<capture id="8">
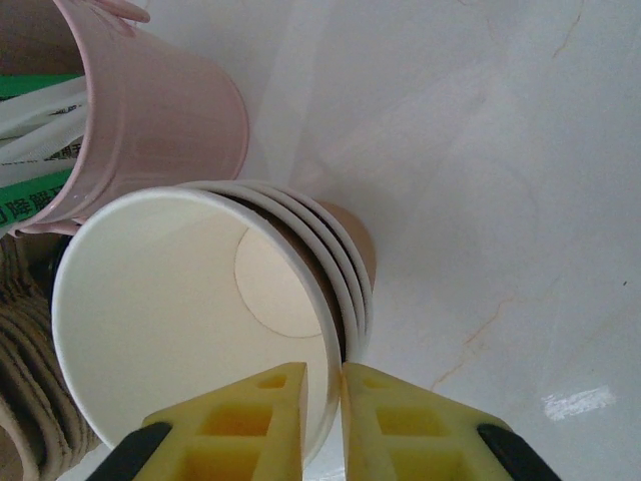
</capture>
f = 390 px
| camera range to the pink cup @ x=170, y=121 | 6.4 inches |
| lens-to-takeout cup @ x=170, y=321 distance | 5.9 inches |
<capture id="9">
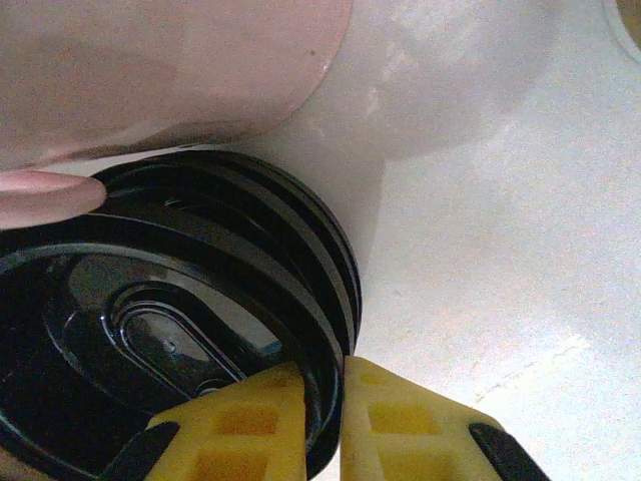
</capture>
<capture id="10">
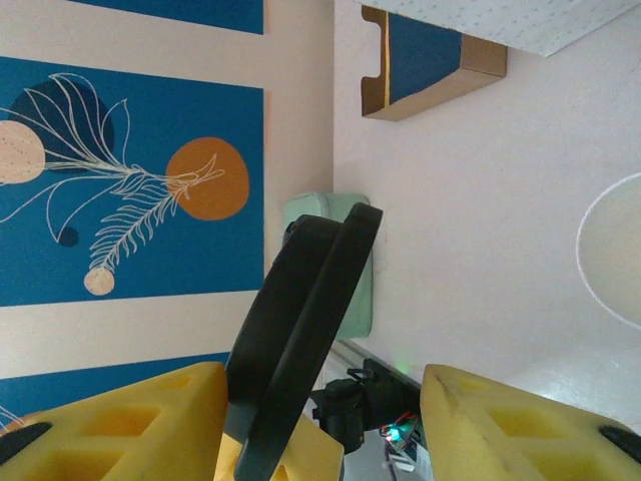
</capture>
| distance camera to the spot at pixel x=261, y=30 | 31.2 inches |
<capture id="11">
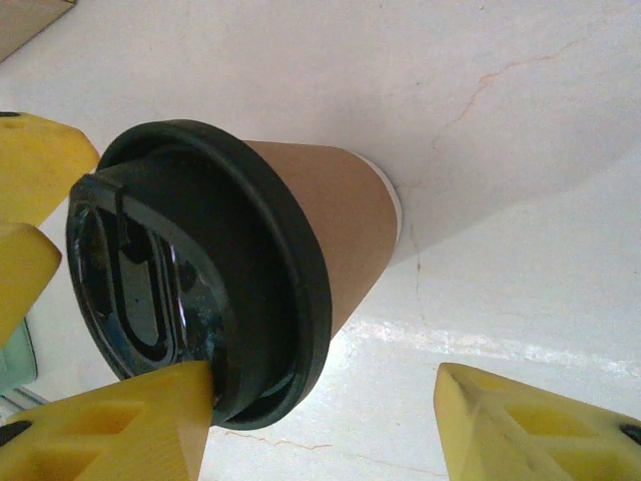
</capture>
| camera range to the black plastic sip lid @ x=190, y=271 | 3.3 inches |
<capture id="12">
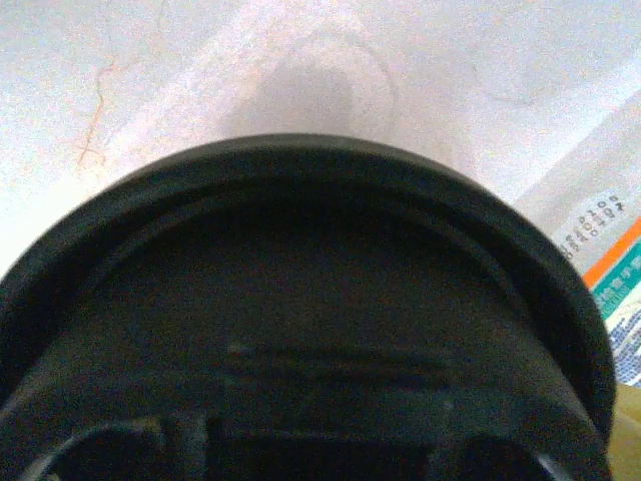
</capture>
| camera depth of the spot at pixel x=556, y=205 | 5.3 inches |
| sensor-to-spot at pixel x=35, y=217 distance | 5.3 inches |
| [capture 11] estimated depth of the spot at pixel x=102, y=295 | 4.2 inches |
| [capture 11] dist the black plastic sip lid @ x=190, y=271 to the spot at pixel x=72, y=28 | 11.7 inches |
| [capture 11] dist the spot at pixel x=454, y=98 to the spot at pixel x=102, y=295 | 5.3 inches |
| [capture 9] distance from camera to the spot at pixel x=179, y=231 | 2.7 inches |
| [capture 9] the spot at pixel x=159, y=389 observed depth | 4.3 inches |
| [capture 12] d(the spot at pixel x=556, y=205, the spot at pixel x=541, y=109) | 1.3 inches |
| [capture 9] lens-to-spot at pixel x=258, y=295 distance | 2.8 inches |
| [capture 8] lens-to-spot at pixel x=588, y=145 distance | 7.3 inches |
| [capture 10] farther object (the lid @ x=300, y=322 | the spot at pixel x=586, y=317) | The spot at pixel x=586, y=317 |
